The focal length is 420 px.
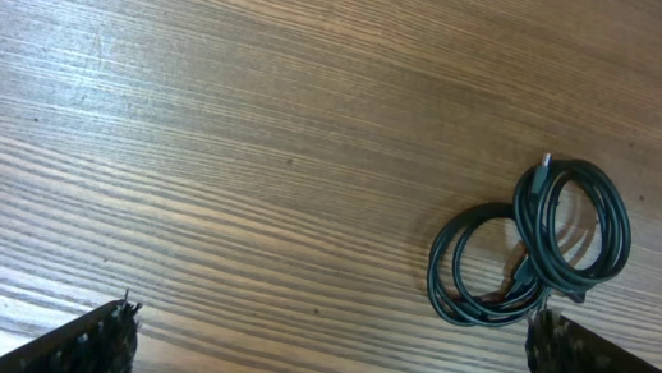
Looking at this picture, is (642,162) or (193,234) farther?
(642,162)

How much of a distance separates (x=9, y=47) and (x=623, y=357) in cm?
34.0

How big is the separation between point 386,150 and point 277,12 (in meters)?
0.12

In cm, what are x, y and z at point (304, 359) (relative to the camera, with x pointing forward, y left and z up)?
(30.2, 1.9, -12.5)

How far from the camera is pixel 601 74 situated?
1.060ft

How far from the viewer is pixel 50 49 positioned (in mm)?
266

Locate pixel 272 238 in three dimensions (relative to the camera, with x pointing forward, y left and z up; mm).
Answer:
(294, 41, -36)

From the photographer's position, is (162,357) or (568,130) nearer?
(162,357)

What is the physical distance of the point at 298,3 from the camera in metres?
0.29

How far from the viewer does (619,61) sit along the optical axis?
12.78 inches

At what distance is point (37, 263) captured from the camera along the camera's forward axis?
0.895 ft

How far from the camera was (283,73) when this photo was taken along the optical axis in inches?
11.33

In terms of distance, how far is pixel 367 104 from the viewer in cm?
29.8

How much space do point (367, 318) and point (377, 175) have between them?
0.11 m

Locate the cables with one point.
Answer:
(529,247)

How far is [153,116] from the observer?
0.28 metres

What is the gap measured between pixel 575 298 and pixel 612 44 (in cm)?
20.4
